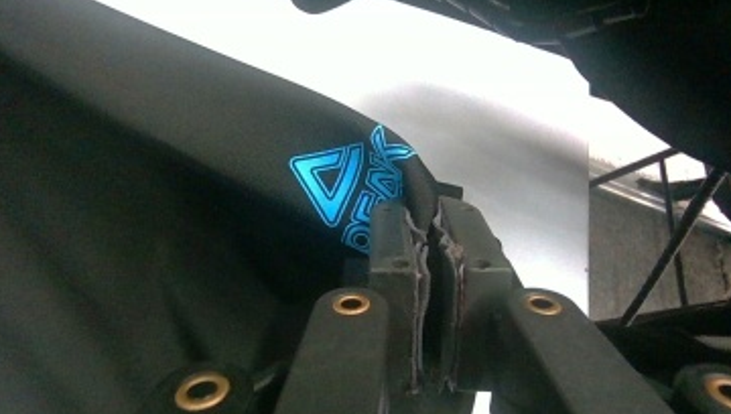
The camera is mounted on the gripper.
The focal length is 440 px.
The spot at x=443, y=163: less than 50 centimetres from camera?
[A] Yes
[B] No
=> A
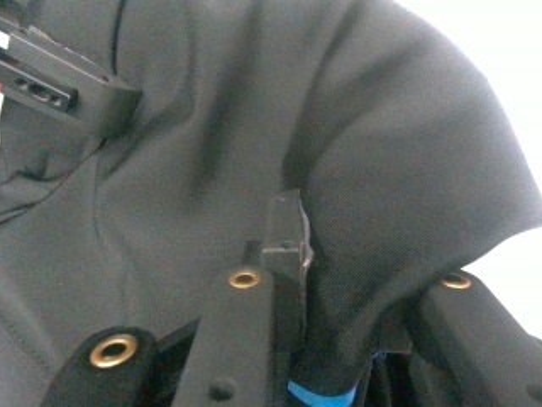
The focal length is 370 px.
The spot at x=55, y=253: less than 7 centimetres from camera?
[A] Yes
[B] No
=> B
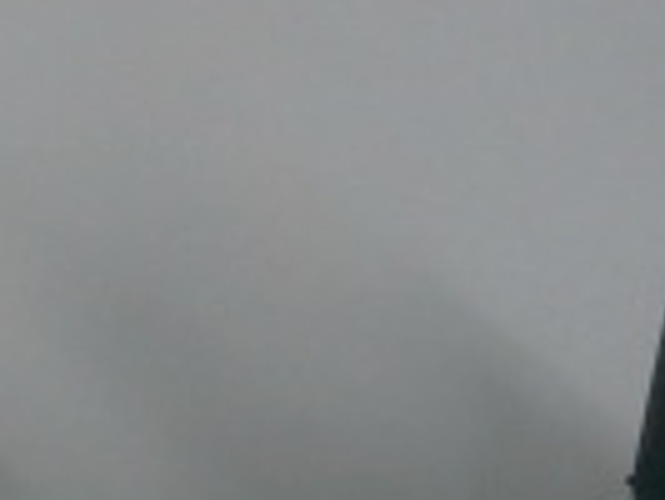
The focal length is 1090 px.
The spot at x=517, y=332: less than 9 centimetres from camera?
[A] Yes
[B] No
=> B
